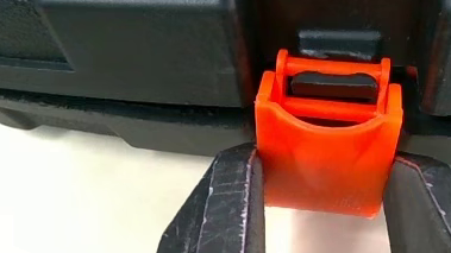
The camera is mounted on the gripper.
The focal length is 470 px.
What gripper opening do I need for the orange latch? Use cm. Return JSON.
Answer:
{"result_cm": 2.6}
